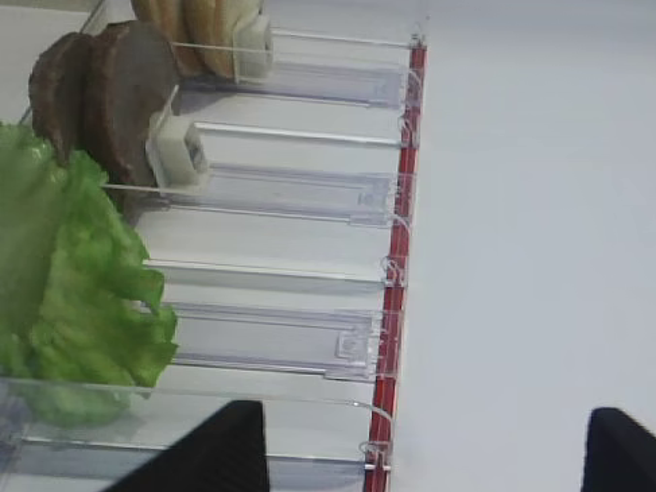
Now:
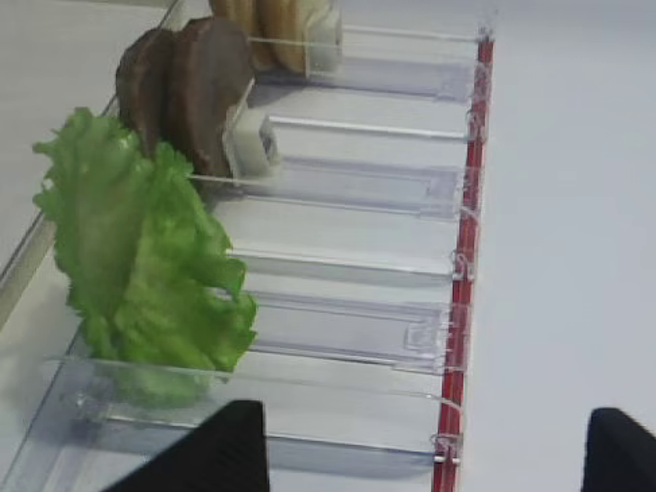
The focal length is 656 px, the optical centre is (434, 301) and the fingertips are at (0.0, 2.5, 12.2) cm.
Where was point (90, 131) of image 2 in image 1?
[3, 140]
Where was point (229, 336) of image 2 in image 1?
[150, 350]
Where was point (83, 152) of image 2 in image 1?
out of view
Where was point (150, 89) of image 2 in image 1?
[66, 96]
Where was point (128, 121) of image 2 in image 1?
[42, 130]
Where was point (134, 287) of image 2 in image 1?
[48, 302]
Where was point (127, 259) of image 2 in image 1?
[41, 273]
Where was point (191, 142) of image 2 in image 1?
[112, 150]
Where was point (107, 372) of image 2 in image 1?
[21, 392]
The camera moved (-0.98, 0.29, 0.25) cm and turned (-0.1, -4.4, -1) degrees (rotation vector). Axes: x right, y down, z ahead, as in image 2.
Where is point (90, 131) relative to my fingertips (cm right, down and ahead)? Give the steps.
Same point in image 1: (3, 140)
Lens distortion: small, but the shift is too small to rely on once the turn is undone
Depth by eye ≈ 26.6 cm
Right of the camera ≈ -13.8 cm
Down from the camera ≈ -6.8 cm
From the fingertips = (right, down, depth) - fingertips = (-13.8, -6.8, 26.6) - (0.0, 2.5, 12.2) = (-13.8, -9.3, 14.4) cm
If I closed now, would that point be between the fingertips? no
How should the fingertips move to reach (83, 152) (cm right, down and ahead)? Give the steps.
Same point in image 1: out of view, so can't triangulate
Depth by eye ≈ 25.8 cm
Right of the camera = (x - centre x) * depth / focal length = (83 - 434) * 25.8 / 656 = -13.8 cm
Down from the camera = (y - centre y) * depth / focal length = (152 - 301) * 25.8 / 656 = -5.9 cm
From the fingertips = (right, down, depth) - fingertips = (-13.8, -5.9, 25.8) - (0.0, 2.5, 12.2) = (-13.8, -8.4, 13.6) cm
If I closed now, would that point be between the fingertips? no
